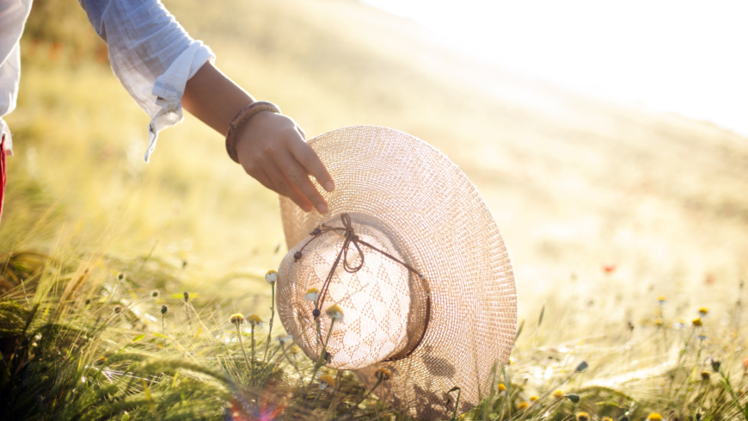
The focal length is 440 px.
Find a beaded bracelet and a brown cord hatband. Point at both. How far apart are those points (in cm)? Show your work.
Beaded bracelet: pixel (242, 120), depth ≈ 54.5 cm
Brown cord hatband: pixel (355, 269), depth ≈ 54.7 cm
Gap across the image ≈ 23.2 cm
Depth gap = 54.7 - 54.5 = 0.2 cm
Distance = √(gap across the image² + depth gap²) = √(23.2² + 0.2²) = 23.2 cm
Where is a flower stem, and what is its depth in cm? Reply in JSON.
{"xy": [271, 320], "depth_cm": 53.5}
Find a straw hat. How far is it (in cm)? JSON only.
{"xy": [401, 273], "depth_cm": 55.6}
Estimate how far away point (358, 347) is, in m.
0.55
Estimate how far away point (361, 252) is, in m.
0.54
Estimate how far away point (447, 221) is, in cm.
54.3
